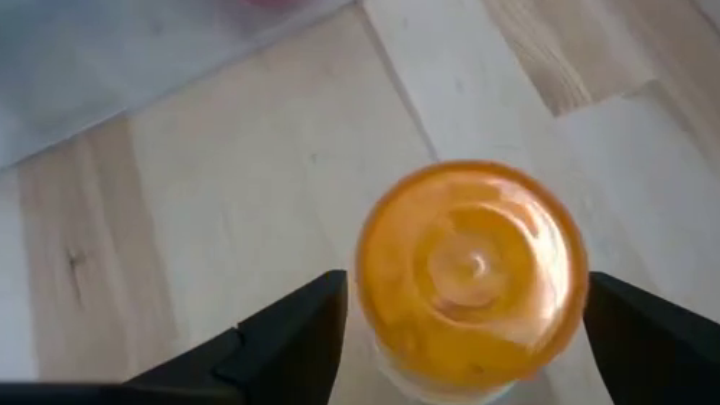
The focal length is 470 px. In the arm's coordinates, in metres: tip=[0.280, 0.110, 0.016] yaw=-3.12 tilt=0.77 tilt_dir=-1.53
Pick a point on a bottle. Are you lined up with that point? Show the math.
Bottle: pixel (468, 287)
Going straight down, the gripper lands at: (468, 289)
Error right in the image: about -0.001 m
Error up in the image: about -0.004 m
Image right, in the arm's axes = (cos(yaw), sin(yaw)) = (cos(-3.12), sin(-3.12)) = (-1.000, -0.022)
Image up, in the arm's axes = (-sin(yaw), cos(yaw)) = (0.022, -1.000)
Move = error right * image right + error up * image up = -0.001 * (-1.000, -0.022) + (-0.004) * (0.022, -1.000) = (0.001, 0.004) m
Target = tip + move = (0.280, 0.110) + (0.001, 0.004) = (0.281, 0.114) m
Length of the move = sqrt(0.001^2 + 0.004^2) = 0.004 m
Lined up (within 0.02 m)? 0.004 < 0.02, so yes
